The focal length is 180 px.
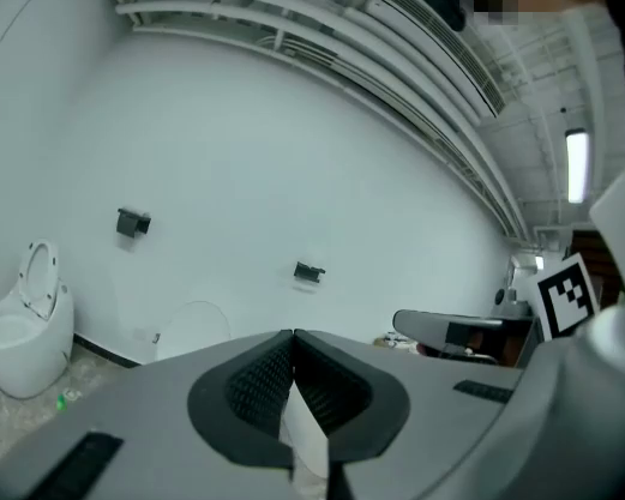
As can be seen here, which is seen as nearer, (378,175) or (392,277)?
(378,175)

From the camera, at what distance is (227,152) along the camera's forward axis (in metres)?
0.936

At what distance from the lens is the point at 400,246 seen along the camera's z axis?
149.2cm

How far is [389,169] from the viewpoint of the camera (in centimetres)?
138.7

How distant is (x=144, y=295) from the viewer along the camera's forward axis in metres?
0.828

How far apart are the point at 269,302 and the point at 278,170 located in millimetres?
847

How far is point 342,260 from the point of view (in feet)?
4.240

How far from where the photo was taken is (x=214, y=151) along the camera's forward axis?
906 mm

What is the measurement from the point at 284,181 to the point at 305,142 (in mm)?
325

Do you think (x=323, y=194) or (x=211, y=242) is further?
(x=323, y=194)

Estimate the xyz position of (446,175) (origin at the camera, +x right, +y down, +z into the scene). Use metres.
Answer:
(1.512, -0.798, 1.720)

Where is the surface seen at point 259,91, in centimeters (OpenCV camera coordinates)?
(-33.4, -108.4, 95.4)

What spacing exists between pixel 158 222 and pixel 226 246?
43.4 centimetres

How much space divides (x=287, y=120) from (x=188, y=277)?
3.930 ft

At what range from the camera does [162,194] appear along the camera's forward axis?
82.3 cm

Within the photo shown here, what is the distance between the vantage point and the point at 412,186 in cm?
150.2

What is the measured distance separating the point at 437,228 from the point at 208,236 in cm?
201.8

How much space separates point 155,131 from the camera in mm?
745

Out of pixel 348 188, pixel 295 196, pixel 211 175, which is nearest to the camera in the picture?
pixel 211 175

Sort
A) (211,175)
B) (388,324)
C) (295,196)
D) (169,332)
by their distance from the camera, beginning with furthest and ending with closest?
(388,324)
(295,196)
(211,175)
(169,332)

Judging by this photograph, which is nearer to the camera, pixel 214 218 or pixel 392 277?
pixel 214 218

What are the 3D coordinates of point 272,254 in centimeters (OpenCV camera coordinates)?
(-24.4, 3.1, 110.6)

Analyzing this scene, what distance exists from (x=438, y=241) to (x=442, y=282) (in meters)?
0.461
